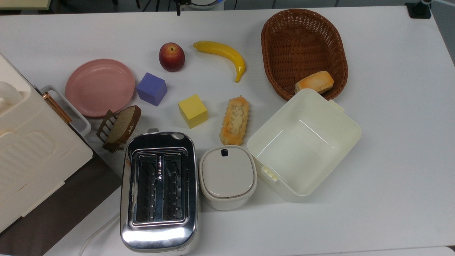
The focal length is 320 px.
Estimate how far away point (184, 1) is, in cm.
69.4
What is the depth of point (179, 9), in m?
0.728
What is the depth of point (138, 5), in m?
0.731
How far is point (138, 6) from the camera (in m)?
0.733
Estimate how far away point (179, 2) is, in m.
0.700
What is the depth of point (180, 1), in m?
0.701
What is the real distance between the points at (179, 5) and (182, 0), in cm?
1.3
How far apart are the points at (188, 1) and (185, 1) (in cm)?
0.8
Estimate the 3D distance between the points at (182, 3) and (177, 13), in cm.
3.6
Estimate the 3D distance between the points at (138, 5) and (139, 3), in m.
0.007
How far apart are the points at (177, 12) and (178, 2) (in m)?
0.036
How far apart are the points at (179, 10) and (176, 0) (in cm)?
3.8
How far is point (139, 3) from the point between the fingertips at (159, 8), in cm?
4.4
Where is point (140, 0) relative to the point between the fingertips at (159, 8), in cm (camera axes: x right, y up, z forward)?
-4.0, 1.6, -0.9
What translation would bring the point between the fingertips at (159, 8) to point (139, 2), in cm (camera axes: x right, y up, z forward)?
-4.1, 0.8, -1.4
